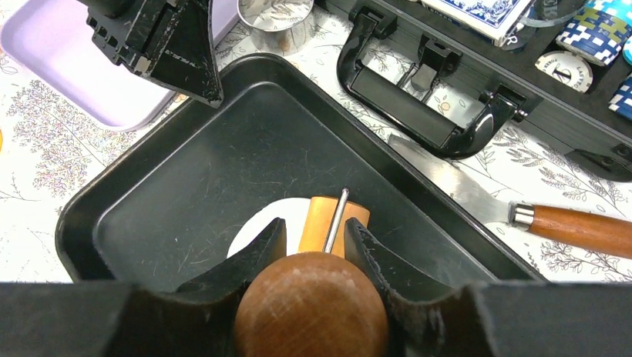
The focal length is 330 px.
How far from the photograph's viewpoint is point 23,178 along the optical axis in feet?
1.01

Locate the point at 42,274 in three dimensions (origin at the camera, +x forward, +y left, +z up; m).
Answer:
(0.277, 0.231, -0.081)

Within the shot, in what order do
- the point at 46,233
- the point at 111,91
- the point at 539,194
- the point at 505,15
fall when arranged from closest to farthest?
the point at 505,15
the point at 539,194
the point at 46,233
the point at 111,91

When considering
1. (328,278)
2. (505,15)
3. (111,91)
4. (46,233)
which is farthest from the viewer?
(111,91)

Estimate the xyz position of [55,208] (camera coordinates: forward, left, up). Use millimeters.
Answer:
(296, 233, -27)

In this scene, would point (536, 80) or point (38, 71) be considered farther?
point (38, 71)

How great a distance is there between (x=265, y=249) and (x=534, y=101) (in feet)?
0.71

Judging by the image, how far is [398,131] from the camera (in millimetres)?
282

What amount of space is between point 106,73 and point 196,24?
0.16 meters

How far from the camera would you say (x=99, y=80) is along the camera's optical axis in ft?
1.09

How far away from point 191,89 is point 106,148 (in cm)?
11.9

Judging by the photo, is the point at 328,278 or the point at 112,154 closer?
the point at 328,278

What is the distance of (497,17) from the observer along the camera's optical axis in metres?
0.23

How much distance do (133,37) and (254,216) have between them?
0.473ft

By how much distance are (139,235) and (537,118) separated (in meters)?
0.32

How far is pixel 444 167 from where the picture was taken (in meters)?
0.26

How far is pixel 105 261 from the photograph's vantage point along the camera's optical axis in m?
0.27

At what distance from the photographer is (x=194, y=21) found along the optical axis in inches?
9.24

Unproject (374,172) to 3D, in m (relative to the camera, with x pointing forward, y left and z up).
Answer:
(0.270, -0.047, 0.005)

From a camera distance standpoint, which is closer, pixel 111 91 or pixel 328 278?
pixel 328 278

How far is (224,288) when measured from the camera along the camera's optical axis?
2.85 inches

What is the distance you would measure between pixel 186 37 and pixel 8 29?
28.0cm

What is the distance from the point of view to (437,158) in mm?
266
